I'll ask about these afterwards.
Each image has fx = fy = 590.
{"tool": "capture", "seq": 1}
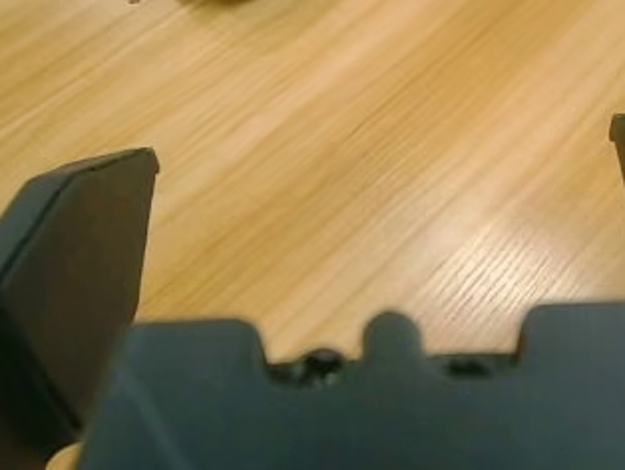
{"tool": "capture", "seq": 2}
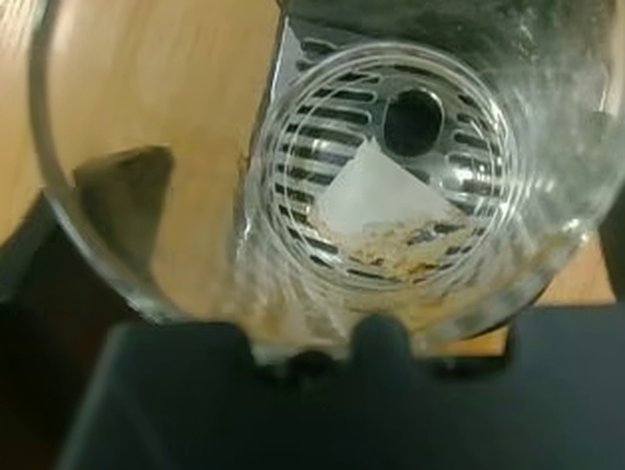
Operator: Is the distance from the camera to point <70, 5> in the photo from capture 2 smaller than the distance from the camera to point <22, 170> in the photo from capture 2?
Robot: yep
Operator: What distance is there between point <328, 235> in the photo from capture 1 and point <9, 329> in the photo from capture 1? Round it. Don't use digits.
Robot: twenty-four centimetres
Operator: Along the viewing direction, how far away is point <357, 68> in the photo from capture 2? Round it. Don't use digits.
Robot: fifteen centimetres
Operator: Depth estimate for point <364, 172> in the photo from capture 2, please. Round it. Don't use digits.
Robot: fifteen centimetres
